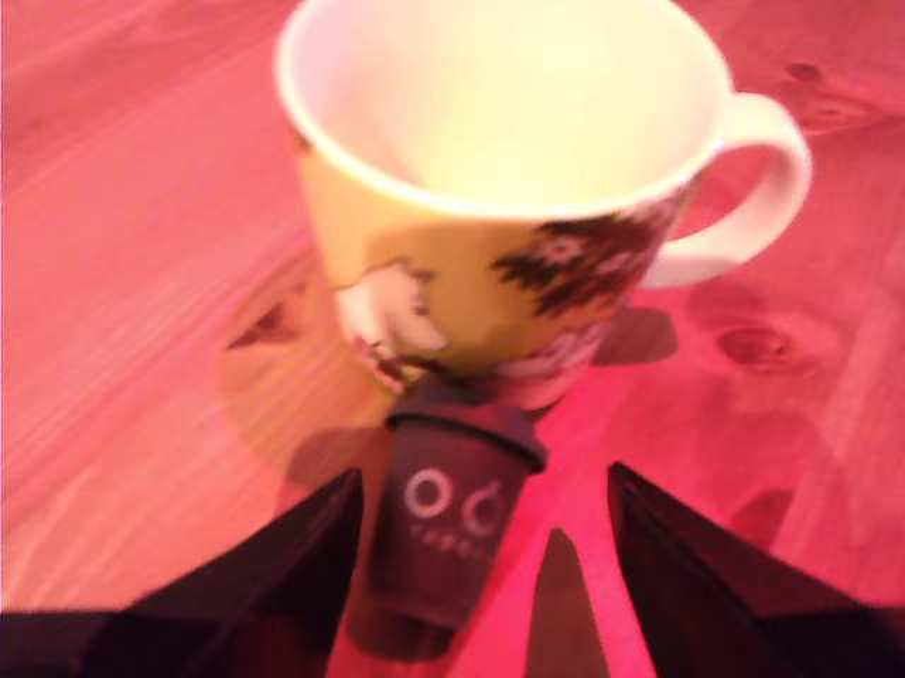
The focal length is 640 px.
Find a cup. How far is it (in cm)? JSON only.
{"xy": [504, 156], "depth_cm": 17.0}
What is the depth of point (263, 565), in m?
0.092
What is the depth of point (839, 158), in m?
0.236
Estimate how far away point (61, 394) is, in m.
0.164
